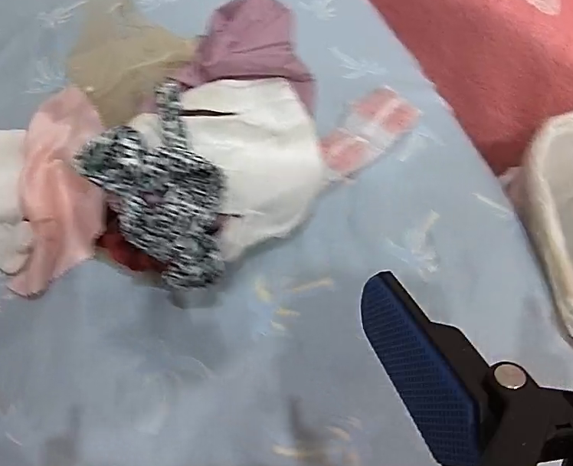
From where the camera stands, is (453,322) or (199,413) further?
(453,322)

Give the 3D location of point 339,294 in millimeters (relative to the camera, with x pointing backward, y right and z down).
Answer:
(-271, 31, 36)

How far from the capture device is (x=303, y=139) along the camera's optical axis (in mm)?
267

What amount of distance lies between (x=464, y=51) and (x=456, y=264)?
290 millimetres

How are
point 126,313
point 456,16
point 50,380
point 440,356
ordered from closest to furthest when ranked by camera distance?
point 440,356 < point 50,380 < point 126,313 < point 456,16

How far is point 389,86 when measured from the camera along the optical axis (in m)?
0.370

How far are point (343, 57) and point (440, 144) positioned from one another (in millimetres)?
114

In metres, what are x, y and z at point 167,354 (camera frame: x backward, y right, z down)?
(-0.237, -0.059, 0.065)

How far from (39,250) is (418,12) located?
1.500 ft

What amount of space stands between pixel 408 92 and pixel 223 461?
0.999 feet

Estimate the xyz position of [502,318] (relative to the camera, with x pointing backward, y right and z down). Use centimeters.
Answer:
(-27.7, 13.9, 5.8)

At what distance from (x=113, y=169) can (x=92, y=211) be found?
0.108ft

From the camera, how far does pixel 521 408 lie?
7.3cm

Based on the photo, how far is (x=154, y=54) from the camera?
0.901 ft

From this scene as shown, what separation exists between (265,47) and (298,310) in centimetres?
15.0

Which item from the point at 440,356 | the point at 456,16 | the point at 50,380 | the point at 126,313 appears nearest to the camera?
the point at 440,356

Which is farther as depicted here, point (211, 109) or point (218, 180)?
point (211, 109)

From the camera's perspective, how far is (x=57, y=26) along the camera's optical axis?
35.7 cm

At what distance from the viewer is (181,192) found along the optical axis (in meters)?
0.218

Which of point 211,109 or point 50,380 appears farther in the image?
point 211,109

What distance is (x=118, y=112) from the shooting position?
26.3cm

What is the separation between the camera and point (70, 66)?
0.859 feet

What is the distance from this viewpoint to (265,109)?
10.25 inches
